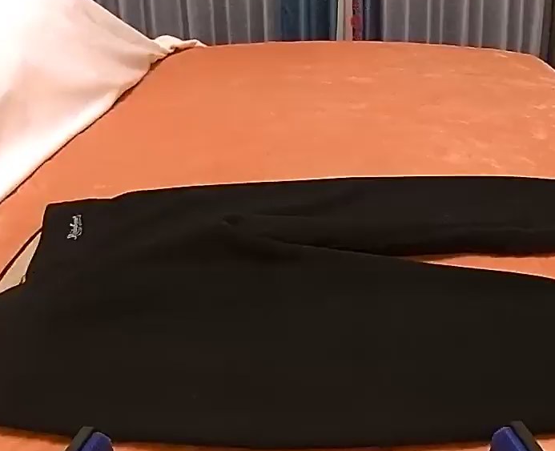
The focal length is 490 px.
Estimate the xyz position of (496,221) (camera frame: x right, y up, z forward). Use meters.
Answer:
(0.238, 0.009, 0.508)

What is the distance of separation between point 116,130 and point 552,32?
1819 mm

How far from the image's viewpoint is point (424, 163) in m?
0.67

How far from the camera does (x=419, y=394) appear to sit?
316 mm

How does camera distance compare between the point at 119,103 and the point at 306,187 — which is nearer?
the point at 306,187

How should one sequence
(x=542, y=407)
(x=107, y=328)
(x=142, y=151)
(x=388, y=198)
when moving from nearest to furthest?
(x=542, y=407), (x=107, y=328), (x=388, y=198), (x=142, y=151)

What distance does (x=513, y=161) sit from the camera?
668 mm

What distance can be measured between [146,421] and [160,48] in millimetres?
1363

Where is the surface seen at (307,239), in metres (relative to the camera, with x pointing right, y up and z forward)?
(0.029, -0.013, 0.475)

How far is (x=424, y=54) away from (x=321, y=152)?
84.0 cm

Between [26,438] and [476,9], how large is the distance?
208.7 cm

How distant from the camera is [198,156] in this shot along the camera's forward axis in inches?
28.70

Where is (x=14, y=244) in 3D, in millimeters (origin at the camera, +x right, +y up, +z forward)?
(-328, -15, 560)

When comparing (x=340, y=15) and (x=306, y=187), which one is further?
(x=340, y=15)

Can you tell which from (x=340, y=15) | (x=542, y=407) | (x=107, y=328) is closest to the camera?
(x=542, y=407)

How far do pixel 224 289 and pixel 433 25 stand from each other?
184.0cm

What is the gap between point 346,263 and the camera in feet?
1.44

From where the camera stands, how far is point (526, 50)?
72.38 inches

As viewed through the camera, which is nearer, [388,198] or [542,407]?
[542,407]

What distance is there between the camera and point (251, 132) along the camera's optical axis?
807 mm

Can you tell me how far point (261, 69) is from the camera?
1.24m

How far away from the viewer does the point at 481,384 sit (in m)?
0.32

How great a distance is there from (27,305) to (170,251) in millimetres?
148
